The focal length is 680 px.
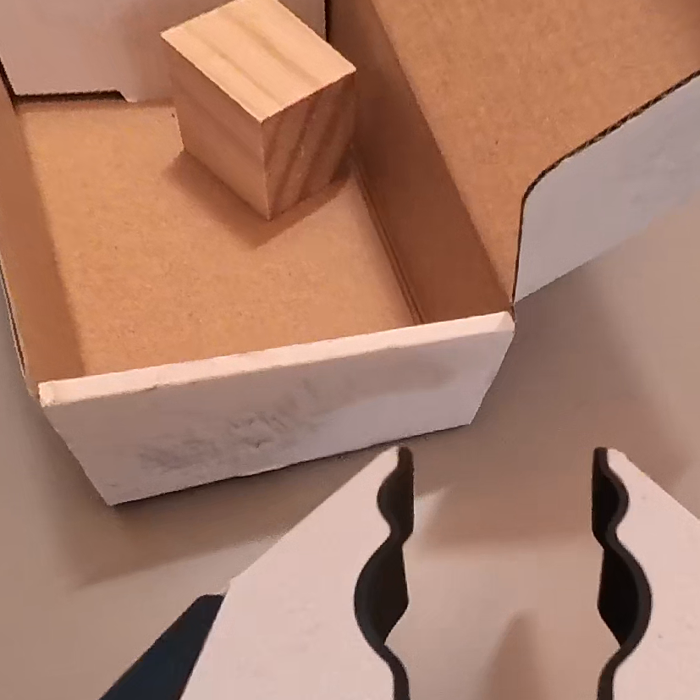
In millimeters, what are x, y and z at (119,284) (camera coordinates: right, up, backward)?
(-64, 15, -234)

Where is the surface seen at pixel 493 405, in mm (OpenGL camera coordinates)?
(47, -18, -218)

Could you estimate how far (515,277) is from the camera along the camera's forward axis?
0.172 m

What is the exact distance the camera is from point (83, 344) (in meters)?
0.222

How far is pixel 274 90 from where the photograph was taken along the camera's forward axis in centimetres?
22.9

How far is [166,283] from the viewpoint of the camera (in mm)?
235

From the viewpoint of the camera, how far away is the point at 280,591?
0.092 metres

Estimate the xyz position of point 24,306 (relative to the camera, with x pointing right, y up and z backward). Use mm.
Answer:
(-73, 6, -190)

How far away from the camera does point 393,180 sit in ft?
0.767

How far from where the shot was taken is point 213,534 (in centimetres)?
19.1

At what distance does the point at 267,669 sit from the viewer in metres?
0.079

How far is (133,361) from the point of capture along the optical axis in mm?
219
